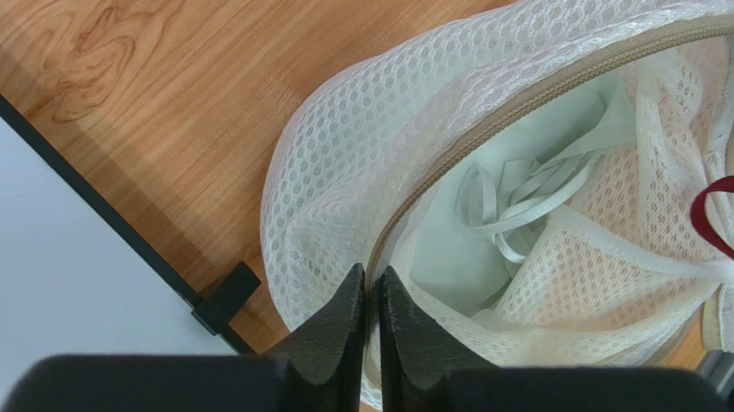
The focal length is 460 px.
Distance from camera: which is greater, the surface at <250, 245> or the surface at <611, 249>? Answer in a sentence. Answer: Comparing the surface at <250, 245> with the surface at <611, 249>, the object at greater depth is the surface at <250, 245>.
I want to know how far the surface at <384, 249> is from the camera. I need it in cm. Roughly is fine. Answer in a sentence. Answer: The estimated depth of the surface at <384, 249> from the camera is 12 cm.
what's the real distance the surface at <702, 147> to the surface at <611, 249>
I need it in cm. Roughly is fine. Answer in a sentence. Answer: Measured in 3D, the distance from the surface at <702, 147> to the surface at <611, 249> is 5 cm.
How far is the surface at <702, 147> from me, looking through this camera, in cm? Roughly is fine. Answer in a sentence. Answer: From the viewpoint of this photo, the surface at <702, 147> is 16 cm away.
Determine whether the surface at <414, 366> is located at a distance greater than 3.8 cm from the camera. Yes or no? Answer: yes
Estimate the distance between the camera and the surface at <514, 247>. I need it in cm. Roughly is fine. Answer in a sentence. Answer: The surface at <514, 247> has a depth from the camera of 20 cm.
